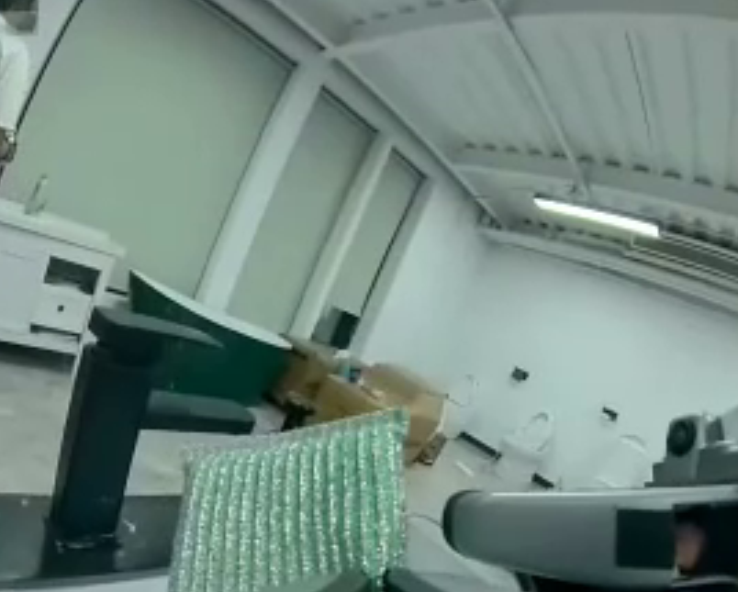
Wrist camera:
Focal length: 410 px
depth from camera for point x=472, y=92
Tell me briefly.
The distance from the camera to point x=472, y=92 is 3.09 m.
What's the z-distance of point x=626, y=422 from the camera? Tell me briefly.
Looking through the camera, point x=626, y=422 is about 3.47 m away.
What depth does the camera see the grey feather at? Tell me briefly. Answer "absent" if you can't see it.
absent
Do you think point x=150, y=392 or the scrubber is closer to the camera? Answer in a sentence. Answer "absent" if you can't see it.
For point x=150, y=392 versus the scrubber, closer to the camera is the scrubber.
